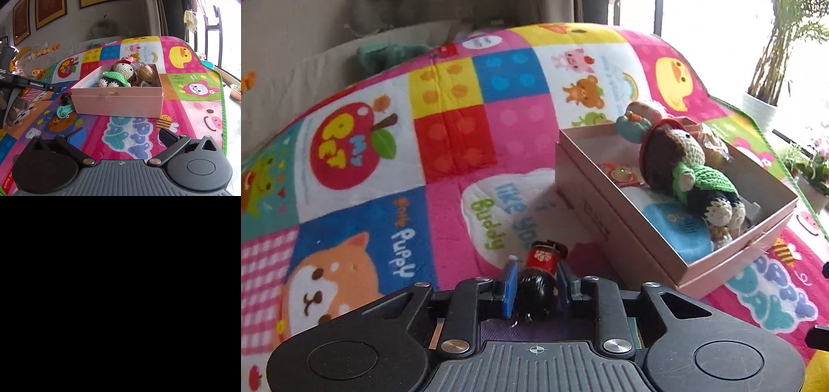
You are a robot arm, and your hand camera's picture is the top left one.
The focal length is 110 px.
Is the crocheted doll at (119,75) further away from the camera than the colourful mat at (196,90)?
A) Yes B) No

B

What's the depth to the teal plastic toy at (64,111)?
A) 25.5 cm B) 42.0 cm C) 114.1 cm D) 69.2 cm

A

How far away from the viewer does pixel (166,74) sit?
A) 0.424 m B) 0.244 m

A

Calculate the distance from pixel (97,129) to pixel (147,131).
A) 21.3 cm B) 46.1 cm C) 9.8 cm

C

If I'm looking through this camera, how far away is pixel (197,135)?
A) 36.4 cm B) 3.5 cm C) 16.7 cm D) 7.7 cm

C

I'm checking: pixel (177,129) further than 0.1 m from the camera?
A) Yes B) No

A

